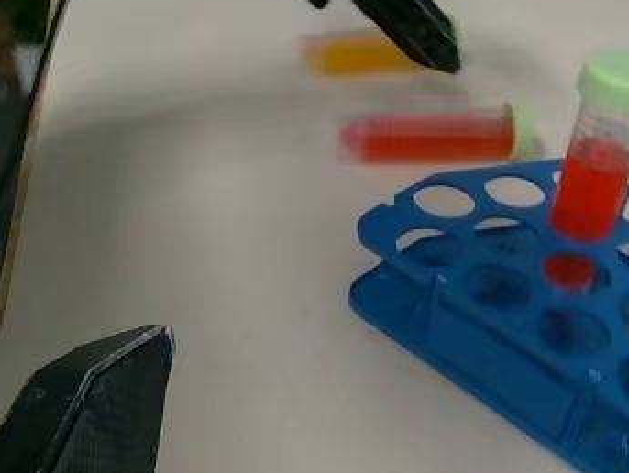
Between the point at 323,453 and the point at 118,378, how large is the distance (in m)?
0.204

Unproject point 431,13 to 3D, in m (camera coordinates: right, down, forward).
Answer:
(0.067, -0.126, 0.418)

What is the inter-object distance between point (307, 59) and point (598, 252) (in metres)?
0.291

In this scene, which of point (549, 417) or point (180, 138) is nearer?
point (549, 417)

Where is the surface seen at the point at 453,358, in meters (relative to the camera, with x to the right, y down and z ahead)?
(0.057, 0.050, 0.293)

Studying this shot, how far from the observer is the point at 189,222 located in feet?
1.245

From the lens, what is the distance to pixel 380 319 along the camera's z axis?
1.056 feet

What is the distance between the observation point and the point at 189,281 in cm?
34.5

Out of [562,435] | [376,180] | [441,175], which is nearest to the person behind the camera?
[562,435]

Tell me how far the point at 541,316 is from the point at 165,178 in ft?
0.748

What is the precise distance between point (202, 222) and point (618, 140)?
205 millimetres

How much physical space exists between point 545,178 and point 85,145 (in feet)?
0.861

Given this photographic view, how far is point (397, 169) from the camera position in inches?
16.61

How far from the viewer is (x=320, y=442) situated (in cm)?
27.4

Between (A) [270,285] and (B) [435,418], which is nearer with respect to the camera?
(B) [435,418]

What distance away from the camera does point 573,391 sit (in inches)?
9.90

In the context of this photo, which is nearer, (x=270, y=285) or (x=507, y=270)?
(x=507, y=270)

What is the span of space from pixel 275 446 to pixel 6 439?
0.708 feet

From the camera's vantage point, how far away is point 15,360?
0.995 feet

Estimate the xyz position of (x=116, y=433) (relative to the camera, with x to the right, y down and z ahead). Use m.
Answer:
(-0.021, 0.021, 0.077)

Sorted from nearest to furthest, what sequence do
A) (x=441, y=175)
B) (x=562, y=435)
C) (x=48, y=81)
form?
(x=562, y=435) < (x=441, y=175) < (x=48, y=81)

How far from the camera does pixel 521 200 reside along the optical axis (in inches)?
13.78

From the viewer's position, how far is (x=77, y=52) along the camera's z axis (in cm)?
53.1
